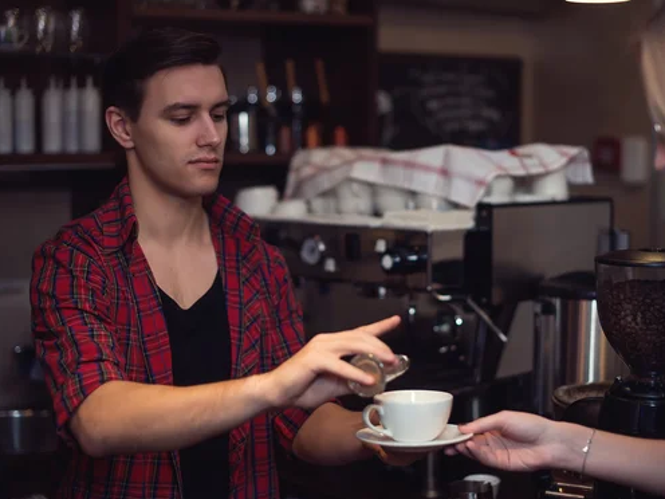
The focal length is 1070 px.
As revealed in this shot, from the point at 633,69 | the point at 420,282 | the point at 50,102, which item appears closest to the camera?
the point at 420,282

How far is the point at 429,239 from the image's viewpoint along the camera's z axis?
258cm

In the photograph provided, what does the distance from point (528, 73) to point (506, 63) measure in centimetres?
20

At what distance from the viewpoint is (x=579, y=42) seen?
4995mm

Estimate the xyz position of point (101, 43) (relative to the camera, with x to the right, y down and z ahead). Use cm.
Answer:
(-70, -62, 323)

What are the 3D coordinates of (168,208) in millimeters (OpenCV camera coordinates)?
(-315, -78, 2056)

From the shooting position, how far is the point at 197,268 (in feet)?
6.82

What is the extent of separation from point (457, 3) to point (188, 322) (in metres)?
2.90

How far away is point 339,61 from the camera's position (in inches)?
149

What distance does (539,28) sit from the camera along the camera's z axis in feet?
16.9

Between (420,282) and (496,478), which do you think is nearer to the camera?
(496,478)

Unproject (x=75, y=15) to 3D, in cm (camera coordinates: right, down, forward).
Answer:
(-75, -69, 314)

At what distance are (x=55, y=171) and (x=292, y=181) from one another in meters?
0.81

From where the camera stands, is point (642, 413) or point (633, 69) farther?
point (633, 69)

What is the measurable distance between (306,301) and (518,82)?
244cm

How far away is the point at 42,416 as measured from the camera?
10.2ft

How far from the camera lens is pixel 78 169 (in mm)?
3366

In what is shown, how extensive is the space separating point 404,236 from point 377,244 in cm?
9

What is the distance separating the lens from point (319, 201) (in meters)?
3.12

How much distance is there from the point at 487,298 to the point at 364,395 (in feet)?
3.68

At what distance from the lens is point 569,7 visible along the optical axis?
501 centimetres

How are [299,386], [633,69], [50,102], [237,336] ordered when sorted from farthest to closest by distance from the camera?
[633,69] > [50,102] > [237,336] > [299,386]
